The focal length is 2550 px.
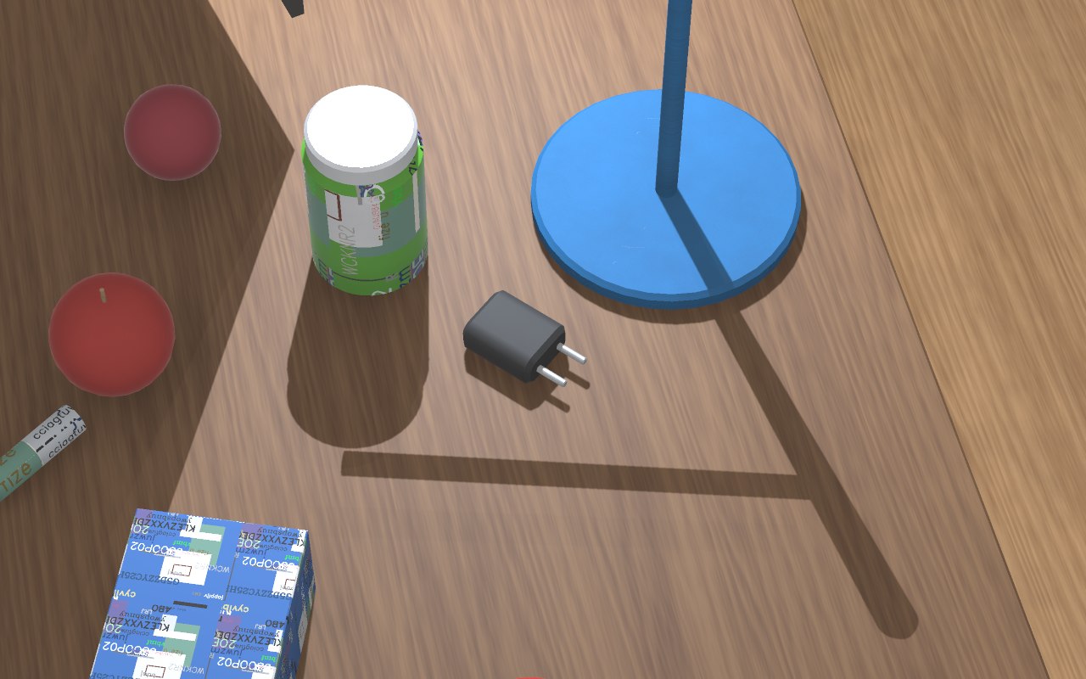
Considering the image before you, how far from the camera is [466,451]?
140.6 cm

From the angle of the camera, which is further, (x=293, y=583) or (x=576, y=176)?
(x=576, y=176)

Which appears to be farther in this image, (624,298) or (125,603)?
(624,298)

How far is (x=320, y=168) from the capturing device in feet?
4.54

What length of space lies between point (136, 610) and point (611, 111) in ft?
1.46

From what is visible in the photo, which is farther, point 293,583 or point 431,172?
point 431,172

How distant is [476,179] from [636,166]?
3.78 inches

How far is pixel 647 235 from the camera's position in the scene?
147.6 centimetres

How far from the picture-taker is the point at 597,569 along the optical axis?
136.4 cm

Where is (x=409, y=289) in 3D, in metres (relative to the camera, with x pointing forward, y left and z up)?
(1.470, 0.077, 0.029)

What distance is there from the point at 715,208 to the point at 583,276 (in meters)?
0.09

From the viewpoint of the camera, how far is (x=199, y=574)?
129.0cm

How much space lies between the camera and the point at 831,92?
257.8 centimetres

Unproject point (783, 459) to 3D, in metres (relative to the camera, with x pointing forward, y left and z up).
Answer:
(1.405, -0.133, -0.066)

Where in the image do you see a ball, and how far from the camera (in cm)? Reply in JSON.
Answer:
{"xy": [172, 132], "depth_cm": 147.1}

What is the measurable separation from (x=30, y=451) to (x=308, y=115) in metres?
0.24

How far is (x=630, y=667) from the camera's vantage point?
1.33 m

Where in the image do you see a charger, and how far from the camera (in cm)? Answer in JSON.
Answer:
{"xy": [517, 338], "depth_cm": 142.4}

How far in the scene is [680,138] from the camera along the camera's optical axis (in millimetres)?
1453
